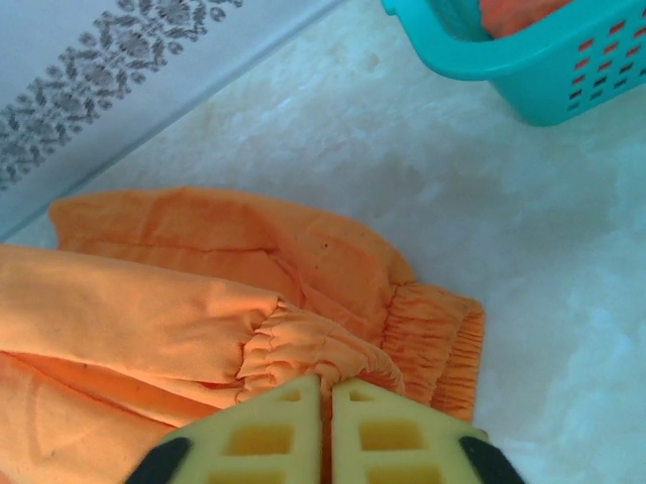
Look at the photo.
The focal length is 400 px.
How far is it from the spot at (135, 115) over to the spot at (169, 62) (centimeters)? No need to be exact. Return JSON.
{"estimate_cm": 9}
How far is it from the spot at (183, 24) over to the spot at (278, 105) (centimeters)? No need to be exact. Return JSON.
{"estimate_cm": 14}
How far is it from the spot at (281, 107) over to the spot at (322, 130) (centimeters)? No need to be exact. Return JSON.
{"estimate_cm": 6}
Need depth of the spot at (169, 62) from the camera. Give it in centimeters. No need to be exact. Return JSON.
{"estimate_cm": 42}
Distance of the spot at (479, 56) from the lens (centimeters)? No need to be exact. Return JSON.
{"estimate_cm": 14}
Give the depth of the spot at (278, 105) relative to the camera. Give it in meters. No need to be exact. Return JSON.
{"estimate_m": 0.35}
